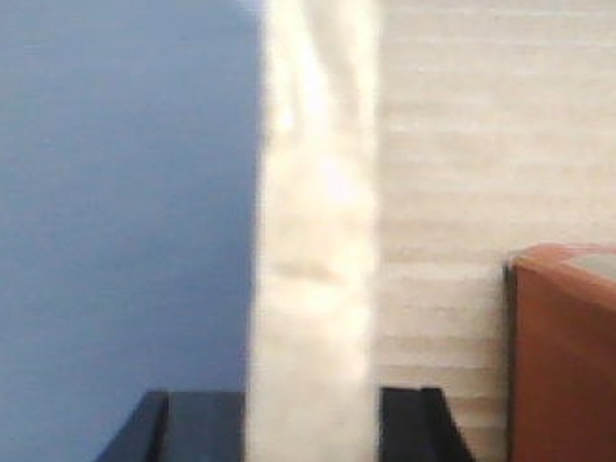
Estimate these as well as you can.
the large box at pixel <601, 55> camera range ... 25.0 cm.
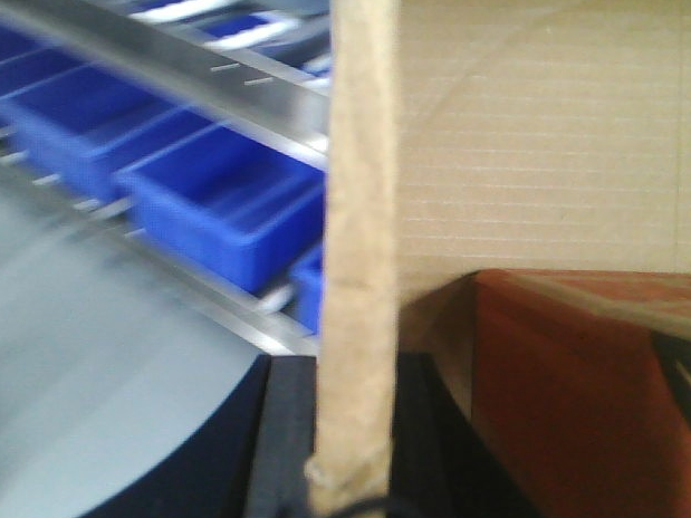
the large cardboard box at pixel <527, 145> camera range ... 25.5 cm.
